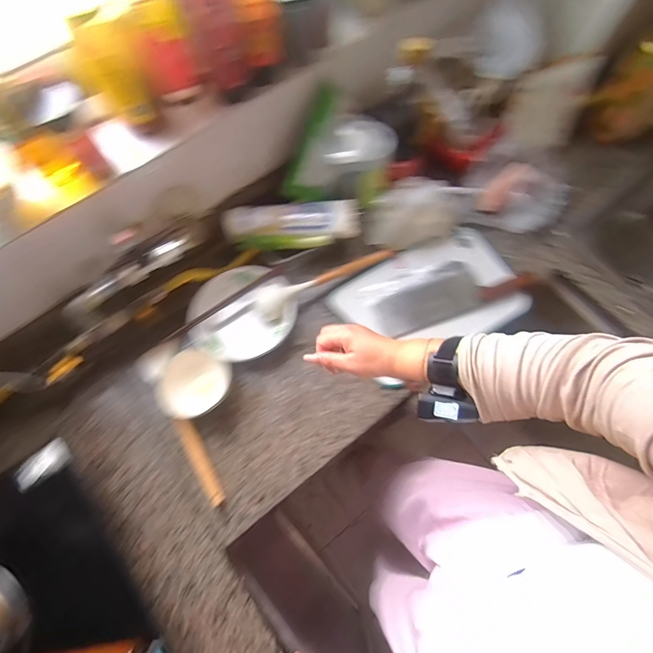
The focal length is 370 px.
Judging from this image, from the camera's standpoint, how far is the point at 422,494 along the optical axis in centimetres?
63.9

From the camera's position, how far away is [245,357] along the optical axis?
0.66 m

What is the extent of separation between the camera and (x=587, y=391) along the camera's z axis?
0.33 meters

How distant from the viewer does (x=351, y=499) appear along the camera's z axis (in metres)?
1.31

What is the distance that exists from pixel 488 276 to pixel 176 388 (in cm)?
63.5

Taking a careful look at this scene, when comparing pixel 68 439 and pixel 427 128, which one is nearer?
pixel 68 439

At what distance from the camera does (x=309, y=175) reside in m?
0.71

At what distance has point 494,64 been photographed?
74.7 cm

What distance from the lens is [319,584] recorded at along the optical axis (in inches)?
45.06

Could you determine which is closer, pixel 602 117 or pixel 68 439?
pixel 68 439

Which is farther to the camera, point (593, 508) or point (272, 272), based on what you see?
point (272, 272)

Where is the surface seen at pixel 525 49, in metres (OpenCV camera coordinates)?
(0.373, -0.520, 0.693)

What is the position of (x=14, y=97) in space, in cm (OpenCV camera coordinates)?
(-37.6, -27.6, 44.5)

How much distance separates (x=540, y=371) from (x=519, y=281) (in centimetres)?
40.8

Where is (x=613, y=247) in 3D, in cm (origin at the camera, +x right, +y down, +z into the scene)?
(75.2, -20.8, 96.8)

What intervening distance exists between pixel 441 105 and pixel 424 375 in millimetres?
590

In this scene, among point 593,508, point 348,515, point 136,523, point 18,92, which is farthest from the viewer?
point 348,515

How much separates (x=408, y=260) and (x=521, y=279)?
0.22 m

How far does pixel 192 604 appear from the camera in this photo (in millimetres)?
562

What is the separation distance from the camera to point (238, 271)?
710 mm

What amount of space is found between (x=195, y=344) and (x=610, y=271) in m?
0.82

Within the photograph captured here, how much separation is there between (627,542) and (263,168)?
0.65 meters

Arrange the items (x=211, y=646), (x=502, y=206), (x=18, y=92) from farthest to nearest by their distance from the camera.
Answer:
(x=502, y=206) → (x=211, y=646) → (x=18, y=92)
